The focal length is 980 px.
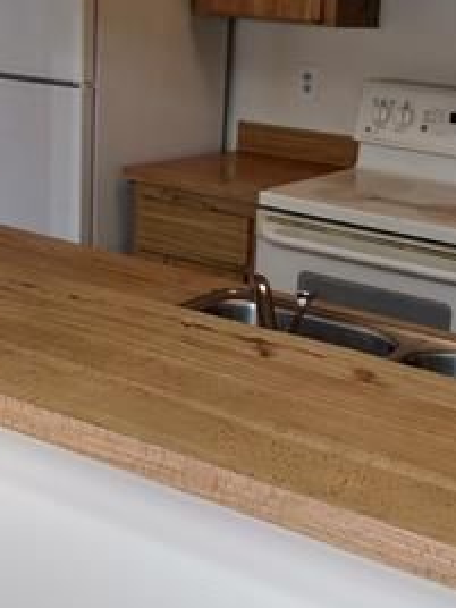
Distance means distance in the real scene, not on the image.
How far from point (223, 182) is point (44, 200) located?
1.97ft

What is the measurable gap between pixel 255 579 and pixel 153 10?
2.53 metres

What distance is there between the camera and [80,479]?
45.0 inches

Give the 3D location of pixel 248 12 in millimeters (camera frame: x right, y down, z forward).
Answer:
(68, -959, 3213)

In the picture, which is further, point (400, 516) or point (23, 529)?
point (23, 529)

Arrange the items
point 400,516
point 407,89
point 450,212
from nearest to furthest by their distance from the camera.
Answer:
point 400,516, point 450,212, point 407,89

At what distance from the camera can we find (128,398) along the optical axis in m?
0.99

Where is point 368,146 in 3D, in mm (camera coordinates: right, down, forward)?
(480, -538, 3314)

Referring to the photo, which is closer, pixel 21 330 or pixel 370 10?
pixel 21 330

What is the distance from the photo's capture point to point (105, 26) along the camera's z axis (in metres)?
3.06

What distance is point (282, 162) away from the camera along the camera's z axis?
11.6 ft

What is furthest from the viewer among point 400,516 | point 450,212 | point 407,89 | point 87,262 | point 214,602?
point 407,89

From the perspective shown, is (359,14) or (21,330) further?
(359,14)

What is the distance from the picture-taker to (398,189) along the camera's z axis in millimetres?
3007

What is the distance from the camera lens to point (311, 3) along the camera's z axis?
3.08m

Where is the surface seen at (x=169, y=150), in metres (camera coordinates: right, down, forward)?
(-0.20, -0.54, 3.45)

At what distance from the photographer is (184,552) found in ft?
3.57

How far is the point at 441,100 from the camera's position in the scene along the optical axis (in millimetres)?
3148

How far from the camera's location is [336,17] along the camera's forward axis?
309 centimetres

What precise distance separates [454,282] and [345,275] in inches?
13.3

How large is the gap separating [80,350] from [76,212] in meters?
2.10

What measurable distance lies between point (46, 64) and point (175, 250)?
27.7 inches

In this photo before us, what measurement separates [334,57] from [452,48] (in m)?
0.43
